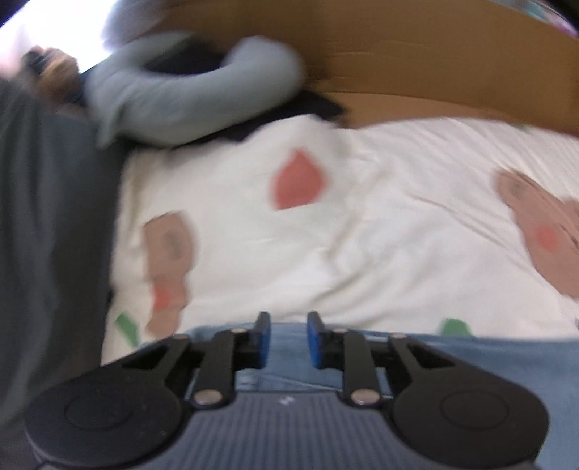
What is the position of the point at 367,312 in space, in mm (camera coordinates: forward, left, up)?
(252, -75, -68)

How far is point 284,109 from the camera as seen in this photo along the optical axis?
35.5 centimetres

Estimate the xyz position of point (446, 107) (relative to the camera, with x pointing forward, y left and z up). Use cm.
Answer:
(37.5, -27.9, 24.6)

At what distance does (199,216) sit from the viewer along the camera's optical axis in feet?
0.988

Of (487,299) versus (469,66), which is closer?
(487,299)

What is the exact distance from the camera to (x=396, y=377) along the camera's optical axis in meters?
0.073

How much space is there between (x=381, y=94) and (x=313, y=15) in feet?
0.641

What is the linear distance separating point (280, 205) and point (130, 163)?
0.751 ft

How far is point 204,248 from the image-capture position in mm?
298

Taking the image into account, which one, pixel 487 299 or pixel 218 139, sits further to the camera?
pixel 218 139

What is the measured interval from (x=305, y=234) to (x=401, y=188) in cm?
13.1

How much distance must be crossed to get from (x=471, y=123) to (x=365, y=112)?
0.606 feet

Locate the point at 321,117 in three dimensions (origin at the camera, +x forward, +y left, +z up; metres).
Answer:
(0.385, -0.048, 0.198)

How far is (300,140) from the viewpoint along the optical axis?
30.9cm

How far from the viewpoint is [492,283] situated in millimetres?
225

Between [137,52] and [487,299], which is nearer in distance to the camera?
[487,299]

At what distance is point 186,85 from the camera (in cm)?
26.7

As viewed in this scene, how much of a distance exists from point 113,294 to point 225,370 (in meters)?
0.348

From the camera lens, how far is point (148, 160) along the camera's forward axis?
0.332m

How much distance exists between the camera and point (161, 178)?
0.329 metres

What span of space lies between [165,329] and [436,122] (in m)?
0.480
